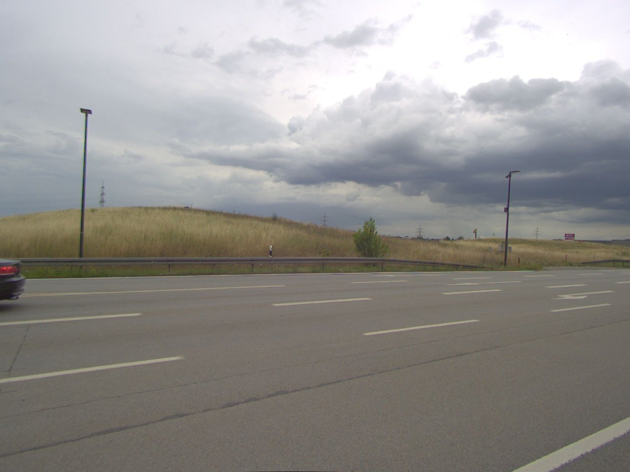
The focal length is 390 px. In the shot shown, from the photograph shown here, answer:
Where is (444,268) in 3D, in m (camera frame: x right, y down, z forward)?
(7.80, 1.89, 23.79)

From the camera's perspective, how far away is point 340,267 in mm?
21299

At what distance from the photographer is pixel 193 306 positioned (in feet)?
26.9

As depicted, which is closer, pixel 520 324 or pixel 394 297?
pixel 520 324

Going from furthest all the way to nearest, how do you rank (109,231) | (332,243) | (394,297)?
1. (332,243)
2. (109,231)
3. (394,297)

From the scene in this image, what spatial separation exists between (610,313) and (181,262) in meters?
18.0

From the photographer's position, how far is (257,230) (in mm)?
27655

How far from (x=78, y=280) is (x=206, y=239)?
10932mm

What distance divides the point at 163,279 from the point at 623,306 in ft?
45.7

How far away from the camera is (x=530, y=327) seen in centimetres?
728

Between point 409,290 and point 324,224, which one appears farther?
point 324,224

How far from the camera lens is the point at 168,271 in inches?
672

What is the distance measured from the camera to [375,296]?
34.7ft

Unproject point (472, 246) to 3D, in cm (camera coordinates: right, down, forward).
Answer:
(1743, 108, 4404)

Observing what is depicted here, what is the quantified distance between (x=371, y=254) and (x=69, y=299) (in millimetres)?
19369

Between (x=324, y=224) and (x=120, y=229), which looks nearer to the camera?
(x=120, y=229)

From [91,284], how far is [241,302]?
586 centimetres

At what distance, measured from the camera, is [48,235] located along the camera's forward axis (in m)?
21.6

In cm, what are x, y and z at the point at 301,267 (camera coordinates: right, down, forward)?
(-75, 157, 2024)

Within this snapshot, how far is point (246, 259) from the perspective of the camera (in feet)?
62.4

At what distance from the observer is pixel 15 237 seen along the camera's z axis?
800 inches

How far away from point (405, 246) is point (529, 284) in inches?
735

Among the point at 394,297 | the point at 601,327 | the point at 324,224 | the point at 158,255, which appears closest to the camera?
the point at 601,327
